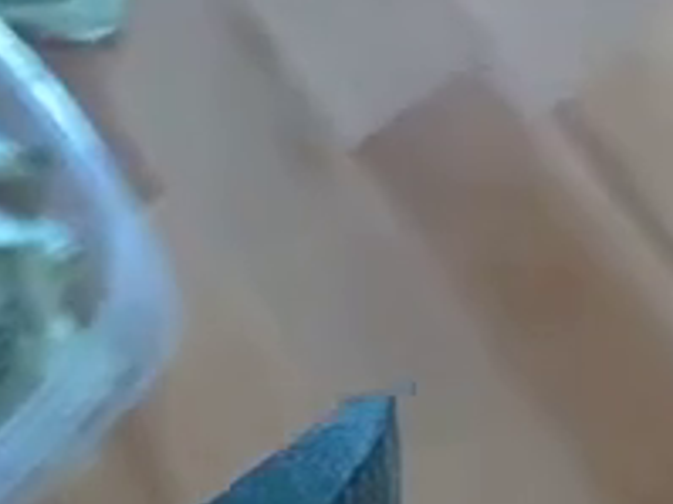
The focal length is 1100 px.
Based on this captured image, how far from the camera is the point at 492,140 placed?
10.36 inches

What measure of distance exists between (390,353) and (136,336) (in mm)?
61

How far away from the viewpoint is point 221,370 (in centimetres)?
26.2

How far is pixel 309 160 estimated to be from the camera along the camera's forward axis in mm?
274

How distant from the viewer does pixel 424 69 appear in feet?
0.898

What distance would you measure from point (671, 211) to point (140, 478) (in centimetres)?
13.5

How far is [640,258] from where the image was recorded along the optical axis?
9.62 inches

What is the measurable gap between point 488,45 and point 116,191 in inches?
3.86

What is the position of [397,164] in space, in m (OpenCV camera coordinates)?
(0.016, -0.021, 0.267)

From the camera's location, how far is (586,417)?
0.236 m

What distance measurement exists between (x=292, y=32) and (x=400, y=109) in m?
0.037

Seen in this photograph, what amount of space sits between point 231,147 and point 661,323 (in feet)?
0.374

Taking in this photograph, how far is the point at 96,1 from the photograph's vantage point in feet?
0.988

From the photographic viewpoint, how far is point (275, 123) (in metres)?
0.279

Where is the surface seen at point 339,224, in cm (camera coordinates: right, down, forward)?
(0.2, -0.6, 26.6)

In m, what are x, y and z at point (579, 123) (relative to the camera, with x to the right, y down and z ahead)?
(0.059, -0.031, 0.259)

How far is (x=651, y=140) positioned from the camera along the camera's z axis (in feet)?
0.829

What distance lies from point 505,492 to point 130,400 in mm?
90
